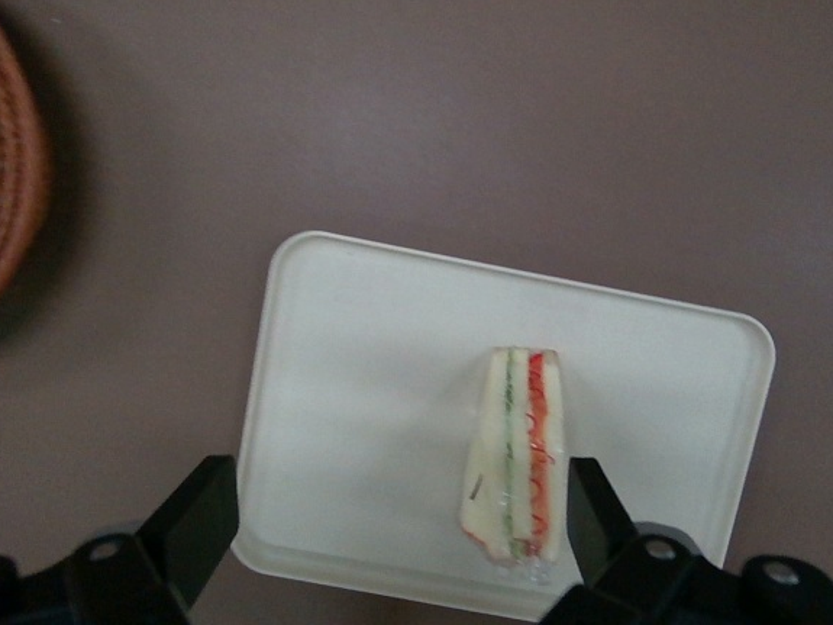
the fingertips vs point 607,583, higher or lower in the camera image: higher
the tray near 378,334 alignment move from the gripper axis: 1.5 inches to the left and 1.1 inches down
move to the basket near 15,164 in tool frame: 10.3 inches to the left, 3.7 inches up and 8.3 inches forward
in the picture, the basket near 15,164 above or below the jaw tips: above
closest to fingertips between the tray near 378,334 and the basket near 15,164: the tray
